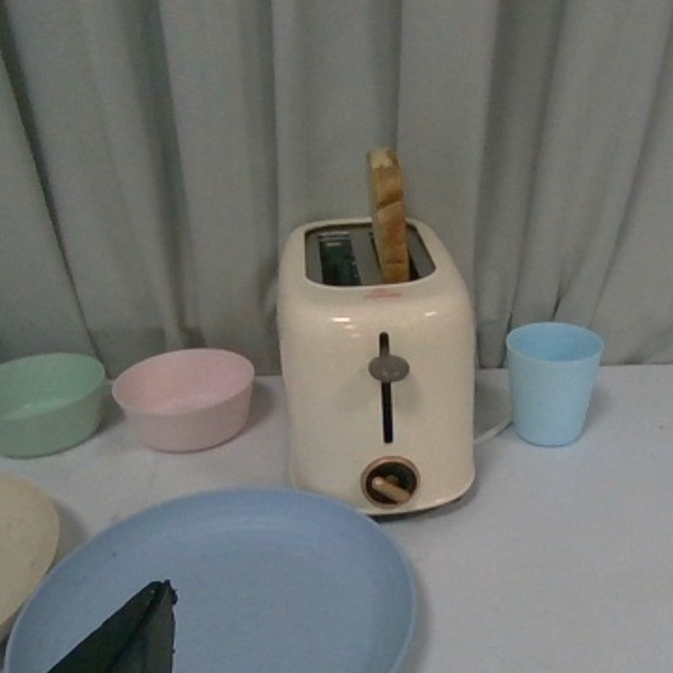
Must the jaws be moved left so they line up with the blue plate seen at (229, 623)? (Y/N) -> Y
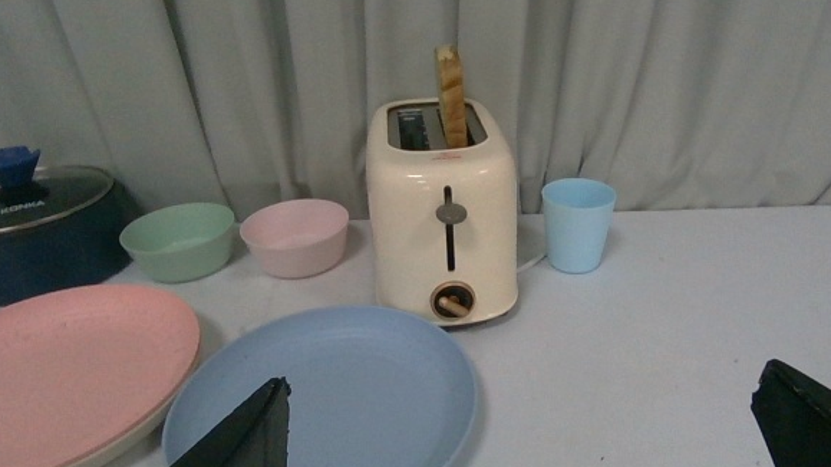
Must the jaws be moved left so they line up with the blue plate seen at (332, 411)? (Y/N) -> Y
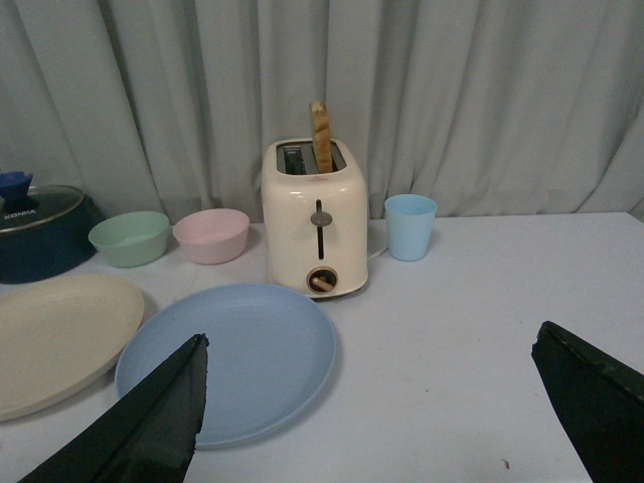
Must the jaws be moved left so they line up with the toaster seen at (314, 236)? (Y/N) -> Y
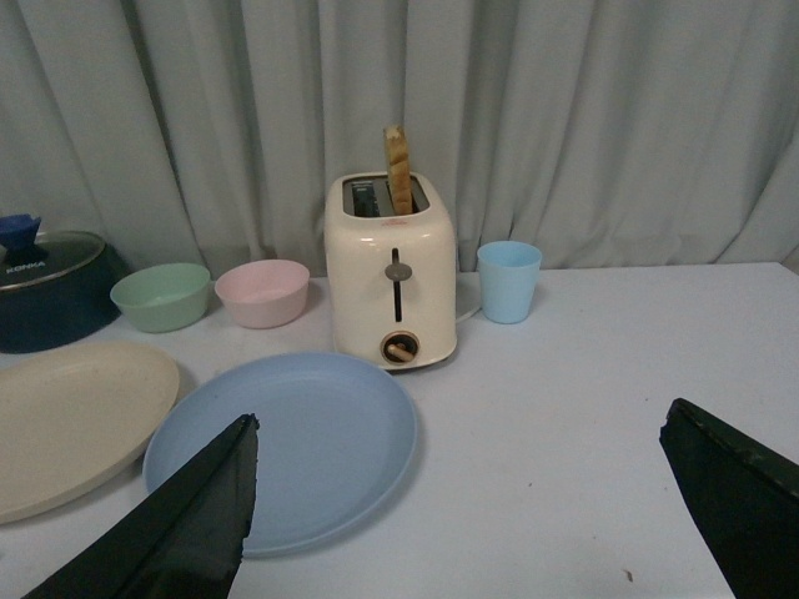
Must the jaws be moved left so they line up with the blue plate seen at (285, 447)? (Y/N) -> Y
